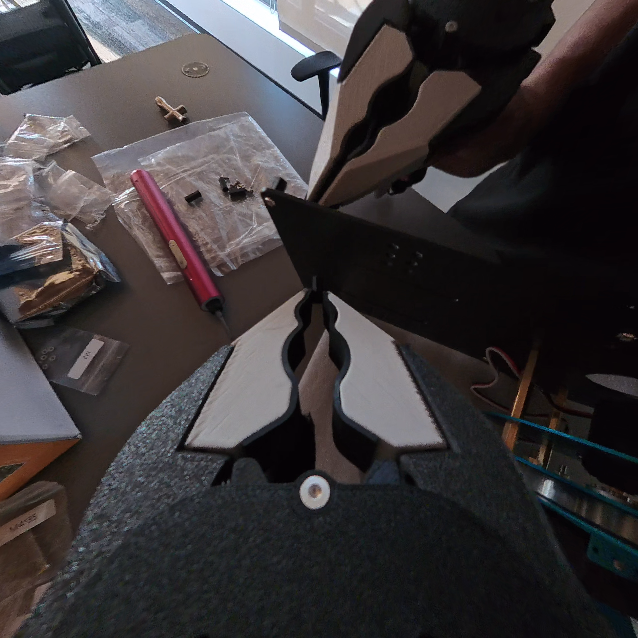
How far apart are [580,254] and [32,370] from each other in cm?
41.1

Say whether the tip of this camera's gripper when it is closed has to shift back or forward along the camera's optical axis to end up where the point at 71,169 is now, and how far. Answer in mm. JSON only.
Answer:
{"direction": "forward", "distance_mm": 120}

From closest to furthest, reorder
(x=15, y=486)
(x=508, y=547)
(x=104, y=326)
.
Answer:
(x=508, y=547), (x=15, y=486), (x=104, y=326)

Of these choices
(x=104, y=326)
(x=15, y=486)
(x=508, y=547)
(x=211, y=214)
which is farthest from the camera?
(x=211, y=214)

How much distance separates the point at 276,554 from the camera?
0.044 metres

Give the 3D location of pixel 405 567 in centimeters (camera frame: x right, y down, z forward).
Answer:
(1.4, 3.9, 4.3)

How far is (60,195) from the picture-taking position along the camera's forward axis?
25.1 cm

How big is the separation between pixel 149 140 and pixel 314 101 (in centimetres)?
181.6

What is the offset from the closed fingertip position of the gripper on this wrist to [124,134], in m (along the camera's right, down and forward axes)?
(-0.216, -0.190, 0.144)

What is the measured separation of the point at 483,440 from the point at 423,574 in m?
0.035

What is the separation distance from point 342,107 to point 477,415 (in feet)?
0.504

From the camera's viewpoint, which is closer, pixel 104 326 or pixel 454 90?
pixel 454 90

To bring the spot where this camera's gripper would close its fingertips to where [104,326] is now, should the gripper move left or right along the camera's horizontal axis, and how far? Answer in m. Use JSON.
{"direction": "left", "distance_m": 0.171}

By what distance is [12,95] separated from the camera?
0.307 metres

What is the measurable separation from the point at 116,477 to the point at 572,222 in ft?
0.981

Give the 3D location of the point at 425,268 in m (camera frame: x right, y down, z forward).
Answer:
(0.047, -0.022, 0.118)

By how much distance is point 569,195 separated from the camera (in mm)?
202

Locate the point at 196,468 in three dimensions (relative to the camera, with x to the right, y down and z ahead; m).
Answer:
(-0.027, 0.033, 0.059)

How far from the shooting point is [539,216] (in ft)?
0.728

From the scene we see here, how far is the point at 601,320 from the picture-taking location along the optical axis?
0.337 feet

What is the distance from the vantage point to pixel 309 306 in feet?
0.417

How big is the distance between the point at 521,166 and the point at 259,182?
247 mm

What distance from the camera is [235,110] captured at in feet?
1.066

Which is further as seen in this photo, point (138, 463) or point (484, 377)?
point (484, 377)

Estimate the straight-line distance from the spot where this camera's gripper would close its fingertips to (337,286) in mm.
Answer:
32

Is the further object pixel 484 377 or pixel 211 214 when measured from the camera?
pixel 211 214

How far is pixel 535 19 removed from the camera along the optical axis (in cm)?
13.1
